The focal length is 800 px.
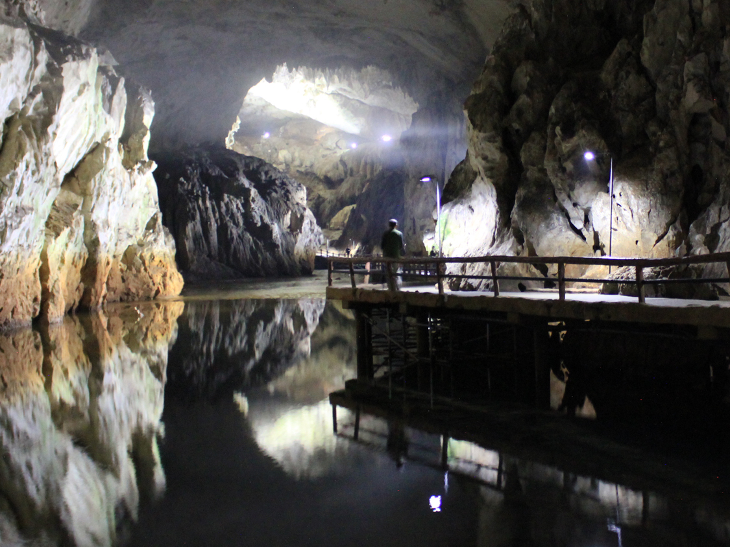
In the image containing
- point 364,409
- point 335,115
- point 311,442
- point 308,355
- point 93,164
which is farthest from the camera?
point 335,115

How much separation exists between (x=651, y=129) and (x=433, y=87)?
14620mm

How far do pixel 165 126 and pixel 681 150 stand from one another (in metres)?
25.4

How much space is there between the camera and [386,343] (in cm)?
1758

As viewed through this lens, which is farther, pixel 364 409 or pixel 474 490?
pixel 364 409

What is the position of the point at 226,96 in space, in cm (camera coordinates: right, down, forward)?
(-591, -770, 3515)

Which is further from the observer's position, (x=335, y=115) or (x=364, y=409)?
(x=335, y=115)

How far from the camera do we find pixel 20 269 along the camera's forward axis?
1947 centimetres

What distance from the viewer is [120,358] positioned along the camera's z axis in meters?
15.6

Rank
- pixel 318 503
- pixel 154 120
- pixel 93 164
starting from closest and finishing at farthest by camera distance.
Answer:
pixel 318 503 → pixel 93 164 → pixel 154 120

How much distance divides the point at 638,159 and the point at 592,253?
2.21m

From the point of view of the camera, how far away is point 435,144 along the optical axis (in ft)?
101

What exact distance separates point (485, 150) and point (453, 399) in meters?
10.2

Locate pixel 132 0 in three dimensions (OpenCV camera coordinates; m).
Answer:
(-6.54, -7.74, 23.23)

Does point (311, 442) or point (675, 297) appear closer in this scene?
point (311, 442)

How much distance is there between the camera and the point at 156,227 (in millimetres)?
28707

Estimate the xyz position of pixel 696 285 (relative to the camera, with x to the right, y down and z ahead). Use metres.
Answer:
(5.31, 0.19, 12.35)

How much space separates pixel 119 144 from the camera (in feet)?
80.2

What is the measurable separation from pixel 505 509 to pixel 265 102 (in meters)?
37.2

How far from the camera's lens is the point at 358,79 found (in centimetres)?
3153

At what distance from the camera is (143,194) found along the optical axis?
86.7 ft

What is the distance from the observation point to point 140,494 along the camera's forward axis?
25.1 ft

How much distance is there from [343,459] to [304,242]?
33631 mm
